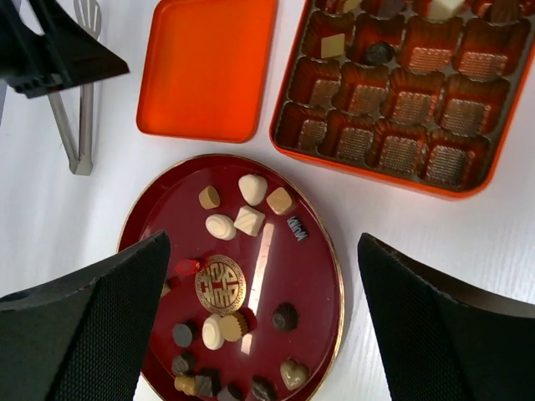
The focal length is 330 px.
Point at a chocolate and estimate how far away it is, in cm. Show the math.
Position in the image: (249, 220)
Edges: (237, 215), (260, 226)
Apparent size = √((260 − 237)² + (226 − 215)²) = 25 px
Physical size ≈ 2.8 cm
Distance = focal length × physical size / apparent size = 330 × 2.8 / 25 = 37.0 cm
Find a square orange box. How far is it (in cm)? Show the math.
Position in the image: (368, 170)
Edges: (293, 47), (516, 106)
Apparent size = √((516 − 293)² + (106 − 47)²) = 231 px
Physical size ≈ 18.2 cm
Distance = focal length × physical size / apparent size = 330 × 18.2 / 231 = 26.0 cm
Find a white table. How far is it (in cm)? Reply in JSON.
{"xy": [468, 251], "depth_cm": 27.9}
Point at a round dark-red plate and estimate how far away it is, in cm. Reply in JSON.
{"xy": [313, 284], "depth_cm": 33.3}
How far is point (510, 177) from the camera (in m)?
0.268
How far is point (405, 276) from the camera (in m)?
0.097
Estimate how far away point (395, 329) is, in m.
0.103
